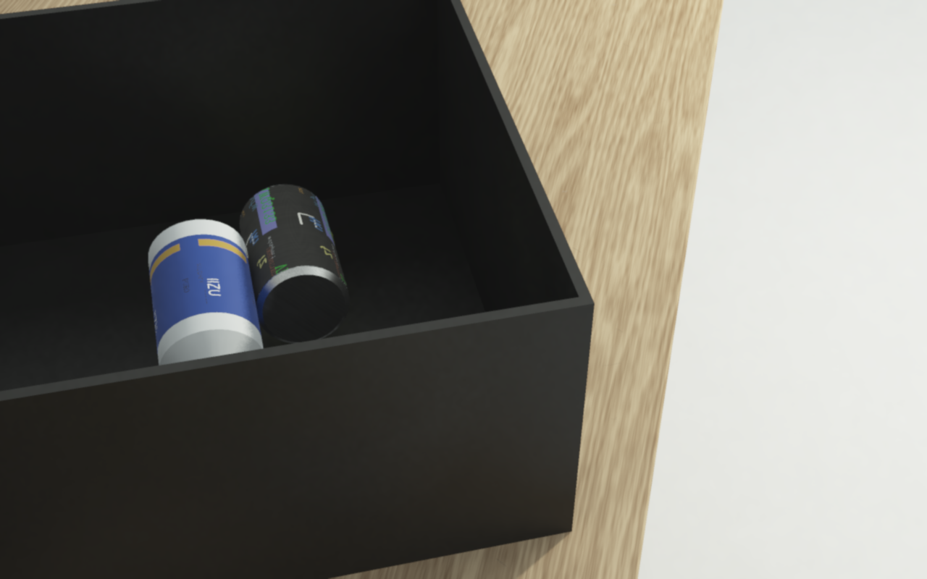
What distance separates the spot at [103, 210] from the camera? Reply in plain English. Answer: 111.0 cm from the camera.
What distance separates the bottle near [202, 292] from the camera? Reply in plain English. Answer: 85.8 cm from the camera.
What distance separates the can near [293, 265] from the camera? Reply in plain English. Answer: 89.3 cm from the camera.
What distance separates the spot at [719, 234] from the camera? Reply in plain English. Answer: 231.4 cm from the camera.
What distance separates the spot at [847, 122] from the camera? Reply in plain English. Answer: 255.8 cm from the camera.
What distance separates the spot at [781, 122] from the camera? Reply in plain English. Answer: 255.7 cm from the camera.
